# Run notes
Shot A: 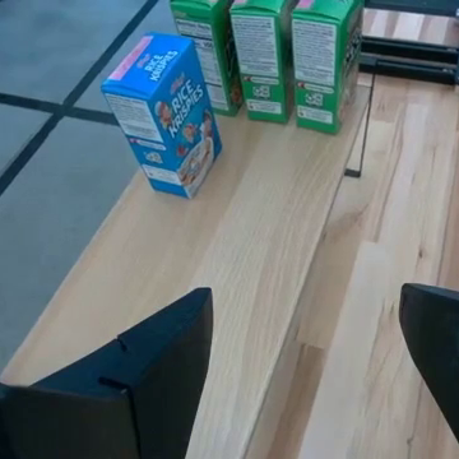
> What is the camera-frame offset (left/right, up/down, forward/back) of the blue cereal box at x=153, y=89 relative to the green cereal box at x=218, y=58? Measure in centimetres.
Left by 3.6 centimetres, then down by 6.2 centimetres, then back by 9.1 centimetres.
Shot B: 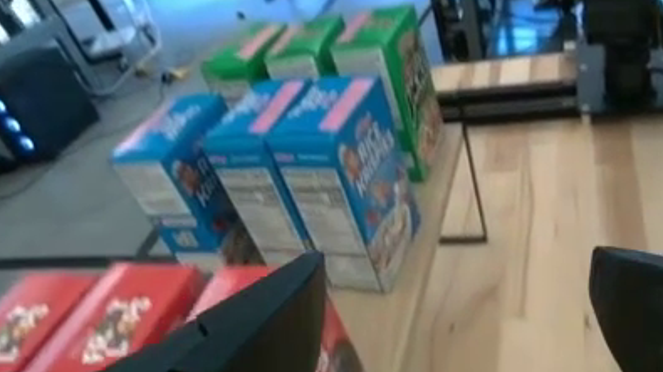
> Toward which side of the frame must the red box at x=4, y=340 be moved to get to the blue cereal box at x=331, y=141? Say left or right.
Right.
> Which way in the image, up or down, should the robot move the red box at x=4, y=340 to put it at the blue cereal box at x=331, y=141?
Up.
